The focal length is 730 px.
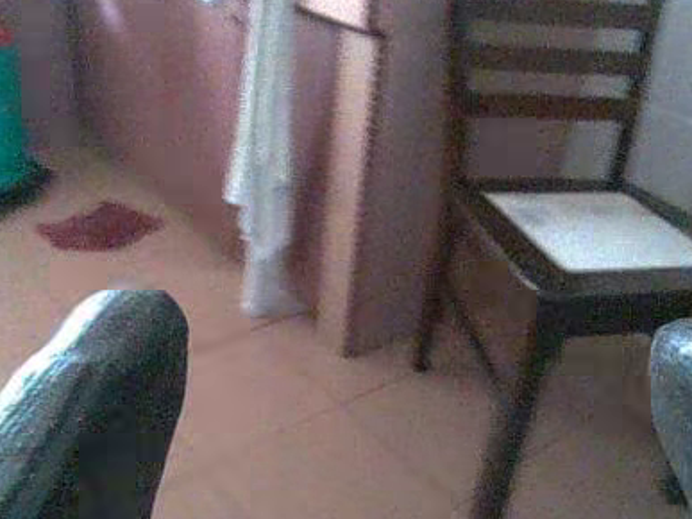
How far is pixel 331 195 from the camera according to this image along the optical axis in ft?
4.235

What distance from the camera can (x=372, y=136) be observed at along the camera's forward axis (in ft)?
3.864

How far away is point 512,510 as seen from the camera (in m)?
1.077

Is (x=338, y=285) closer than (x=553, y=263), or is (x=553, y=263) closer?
(x=553, y=263)

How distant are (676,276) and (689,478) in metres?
0.918

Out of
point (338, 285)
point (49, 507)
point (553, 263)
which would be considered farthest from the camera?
point (338, 285)

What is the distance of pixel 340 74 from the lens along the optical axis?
3.895ft

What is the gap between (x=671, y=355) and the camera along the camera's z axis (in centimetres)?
9.2

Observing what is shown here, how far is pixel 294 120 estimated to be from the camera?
1323 millimetres

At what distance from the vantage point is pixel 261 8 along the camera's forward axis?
3.939 feet

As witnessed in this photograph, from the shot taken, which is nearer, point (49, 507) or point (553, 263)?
point (49, 507)

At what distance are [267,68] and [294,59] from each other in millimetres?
66

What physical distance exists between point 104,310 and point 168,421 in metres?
0.018

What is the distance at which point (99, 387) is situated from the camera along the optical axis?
7.4cm

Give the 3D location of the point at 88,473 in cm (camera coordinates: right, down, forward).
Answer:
(-2.5, 2.1, 7.0)

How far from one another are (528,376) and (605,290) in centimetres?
14.2

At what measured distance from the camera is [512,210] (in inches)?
41.77

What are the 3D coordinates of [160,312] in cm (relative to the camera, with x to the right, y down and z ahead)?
(-2.3, 0.7, 9.1)

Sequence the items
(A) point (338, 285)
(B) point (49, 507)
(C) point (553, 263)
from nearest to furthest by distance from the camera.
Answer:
1. (B) point (49, 507)
2. (C) point (553, 263)
3. (A) point (338, 285)

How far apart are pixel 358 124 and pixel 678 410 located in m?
1.123

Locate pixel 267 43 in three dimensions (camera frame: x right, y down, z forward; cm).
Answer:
(-12.8, -35.4, 121.6)

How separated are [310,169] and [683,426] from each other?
1.250 m
